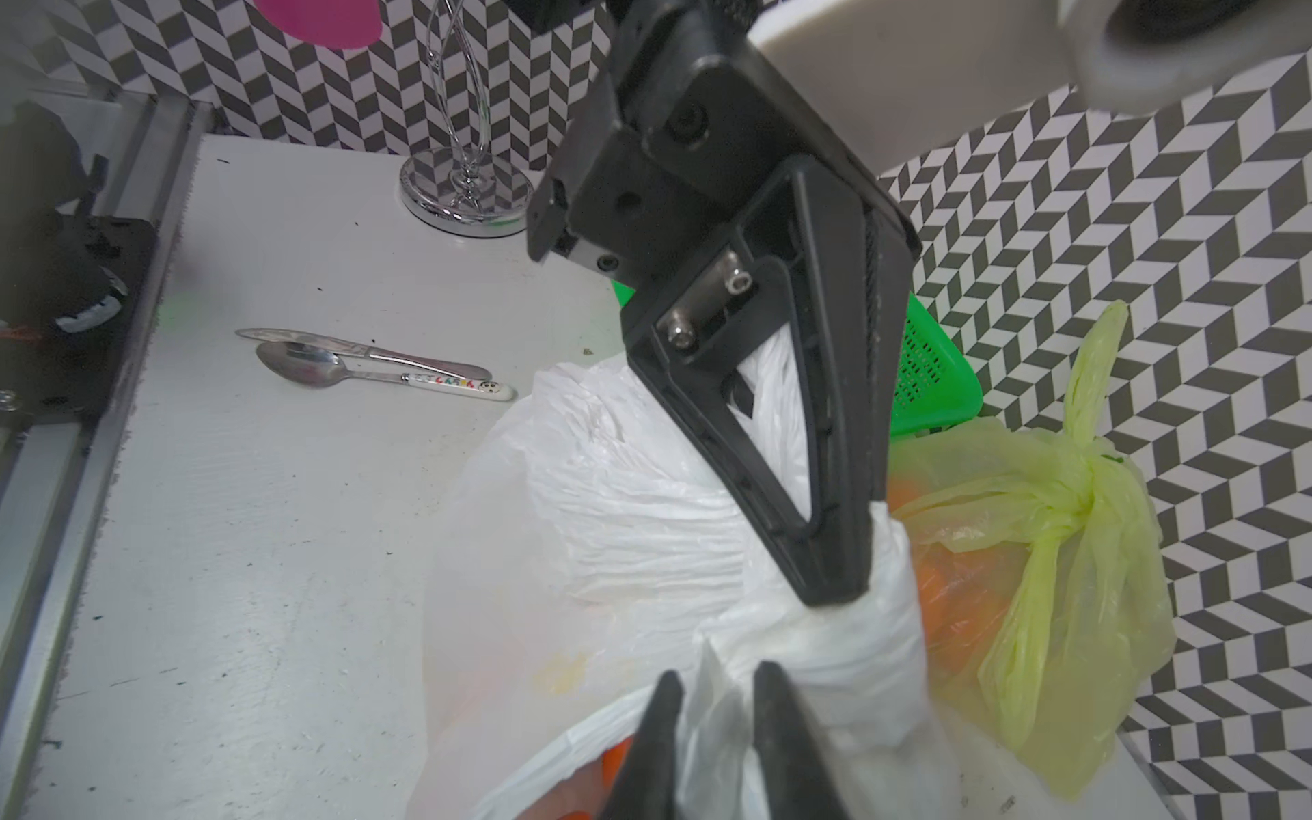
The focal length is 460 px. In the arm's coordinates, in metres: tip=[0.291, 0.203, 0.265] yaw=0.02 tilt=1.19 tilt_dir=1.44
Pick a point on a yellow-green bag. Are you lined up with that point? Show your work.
Yellow-green bag: at (1051, 617)
Where the gripper would land, going straight down: (692, 690)
Offset right in the image ≈ 0.266 m
Offset up in the image ≈ 0.079 m
Image right, in the arm's axes = (cos(yaw), sin(yaw)) = (cos(0.02), sin(0.02)) = (1.000, 0.020)
Image up, in the arm's axes = (-sin(yaw), cos(yaw)) = (-0.020, 1.000)
Move = offset right × image right + offset up × image up = 0.266 × (1.000, 0.020) + 0.079 × (-0.020, 1.000) = (0.264, 0.084) m
New position = tip + move = (0.291, 0.203) + (0.264, 0.084) = (0.555, 0.287) m
Length of the move = √(0.264² + 0.084²) = 0.277 m
Lined up (within 0.02 m)? 0.277 ≥ 0.02, so no
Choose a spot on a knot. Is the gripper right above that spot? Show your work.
Knot: at (1071, 497)
Where the gripper would land, going straight down: (692, 690)
Offset right in the image ≈ 0.284 m
Offset up in the image ≈ 0.142 m
Image right, in the arm's axes = (cos(yaw), sin(yaw)) = (cos(0.02), sin(0.02)) = (1.000, 0.020)
Image up, in the arm's axes = (-sin(yaw), cos(yaw)) = (-0.020, 1.000)
Move = offset right × image right + offset up × image up = 0.284 × (1.000, 0.020) + 0.142 × (-0.020, 1.000) = (0.281, 0.148) m
New position = tip + move = (0.291, 0.203) + (0.281, 0.148) = (0.572, 0.351) m
Length of the move = √(0.281² + 0.148²) = 0.318 m
Lined up (within 0.02 m)? 0.318 ≥ 0.02, so no
